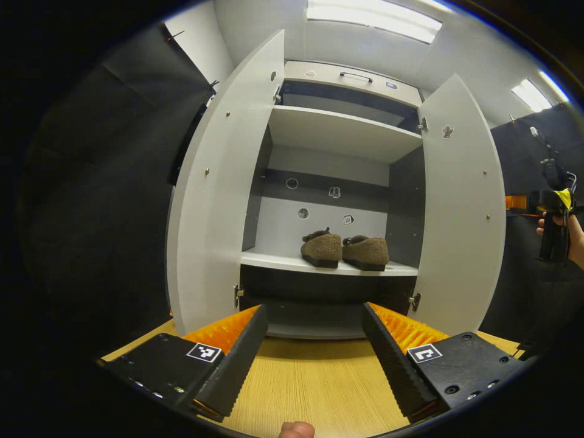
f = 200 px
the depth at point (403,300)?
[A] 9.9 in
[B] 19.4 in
[B]
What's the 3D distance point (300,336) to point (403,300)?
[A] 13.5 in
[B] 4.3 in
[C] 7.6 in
[A]
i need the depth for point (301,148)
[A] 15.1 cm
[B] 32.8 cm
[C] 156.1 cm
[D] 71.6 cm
[D]
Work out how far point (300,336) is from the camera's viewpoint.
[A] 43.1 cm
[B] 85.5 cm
[A]
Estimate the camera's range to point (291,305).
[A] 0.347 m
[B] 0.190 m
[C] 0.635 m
[C]
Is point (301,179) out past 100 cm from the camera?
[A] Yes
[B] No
[B]
